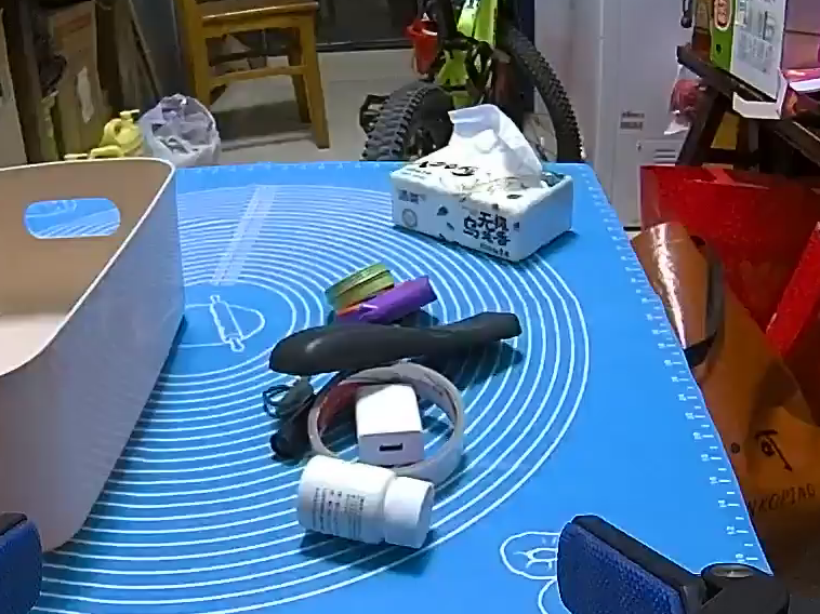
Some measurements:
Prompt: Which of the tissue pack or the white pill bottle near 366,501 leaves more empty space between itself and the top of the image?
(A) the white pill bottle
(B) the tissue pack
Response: (A) the white pill bottle

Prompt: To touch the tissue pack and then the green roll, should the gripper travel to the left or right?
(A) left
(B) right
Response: (A) left

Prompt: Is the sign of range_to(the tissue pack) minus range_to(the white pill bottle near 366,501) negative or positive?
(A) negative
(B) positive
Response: (B) positive

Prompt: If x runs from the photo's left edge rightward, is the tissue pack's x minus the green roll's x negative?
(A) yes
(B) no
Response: (B) no

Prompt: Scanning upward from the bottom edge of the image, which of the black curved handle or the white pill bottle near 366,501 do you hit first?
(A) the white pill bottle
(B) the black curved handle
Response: (A) the white pill bottle

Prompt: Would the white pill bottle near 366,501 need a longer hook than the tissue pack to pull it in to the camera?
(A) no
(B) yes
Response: (A) no

